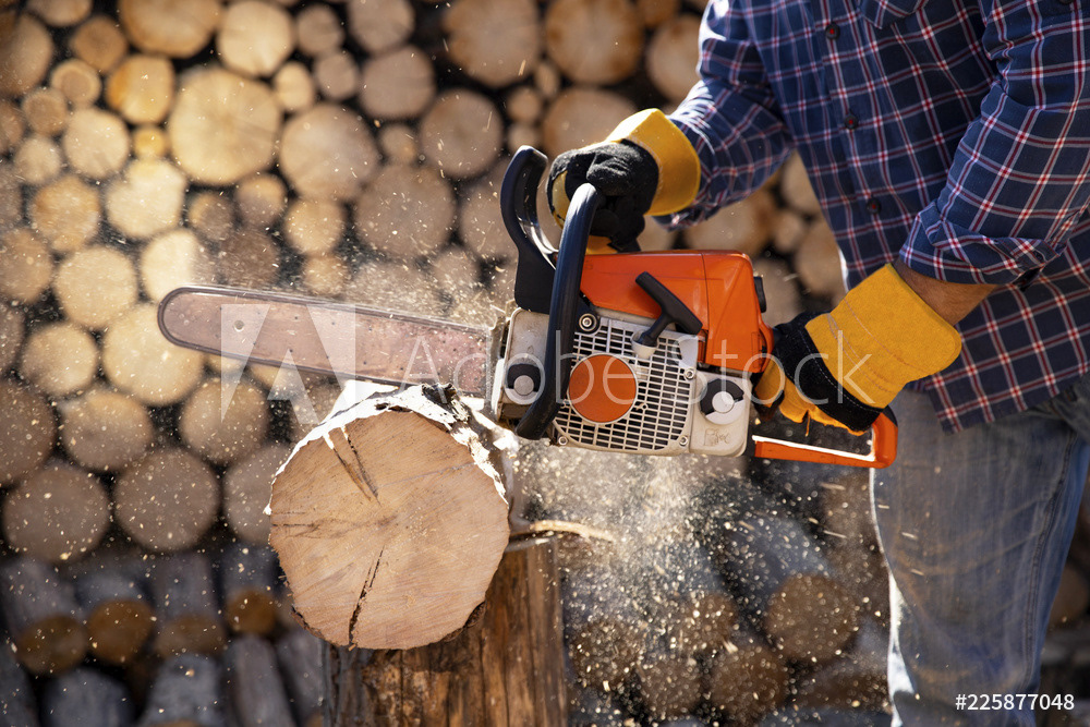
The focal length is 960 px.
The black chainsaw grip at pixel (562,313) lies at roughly 38 in from the camera.
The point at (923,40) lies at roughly 43 in from the camera.
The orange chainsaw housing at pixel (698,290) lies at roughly 41 in from the camera.
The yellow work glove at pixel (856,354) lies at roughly 40 in from the camera.
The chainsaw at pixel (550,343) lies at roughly 38 in from the camera.
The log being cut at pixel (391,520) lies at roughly 40 in from the camera.
